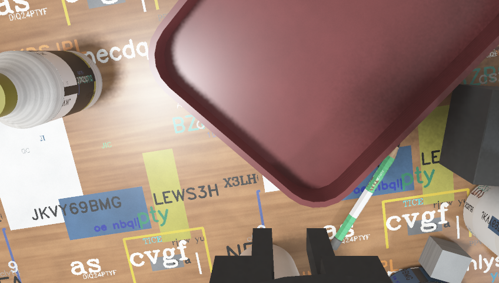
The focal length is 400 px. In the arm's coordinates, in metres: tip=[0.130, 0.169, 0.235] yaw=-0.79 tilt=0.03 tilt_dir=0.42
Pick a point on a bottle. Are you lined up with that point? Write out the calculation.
Bottle: at (45, 86)
Spot straight below the gripper: (271, 128)
Gap right in the picture ≈ -0.159 m
Gap up in the picture ≈ 0.049 m
Picture right, in the arm's axes = (cos(yaw), sin(yaw)) = (cos(-0.79), sin(-0.79)) = (0.704, -0.710)
Picture up, in the arm's axes = (-sin(yaw), cos(yaw)) = (0.710, 0.704)
Move = gap right × picture right + gap up × picture up = -0.159 × (0.704, -0.710) + 0.049 × (0.710, 0.704) = (-0.077, 0.147) m
Target = tip + move = (0.130, 0.169) + (-0.077, 0.147) = (0.053, 0.316) m
Length of the move = √((-0.077)² + 0.147²) = 0.166 m
Lined up (within 0.02 m)? 0.166 ≥ 0.02, so no
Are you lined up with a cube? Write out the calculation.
Cube: at (444, 260)
Spot straight below the gripper: (271, 128)
Gap right in the picture ≈ 0.160 m
Gap up in the picture ≈ -0.121 m
Picture right, in the arm's axes = (cos(yaw), sin(yaw)) = (cos(-0.79), sin(-0.79)) = (0.704, -0.710)
Picture up, in the arm's axes = (-sin(yaw), cos(yaw)) = (0.710, 0.704)
Move = gap right × picture right + gap up × picture up = 0.160 × (0.704, -0.710) + (-0.121) × (0.710, 0.704) = (0.027, -0.199) m
Target = tip + move = (0.130, 0.169) + (0.027, -0.199) = (0.157, -0.030) m
Length of the move = √(0.027² + (-0.199)²) = 0.201 m
Lined up (within 0.02 m)? 0.201 ≥ 0.02, so no
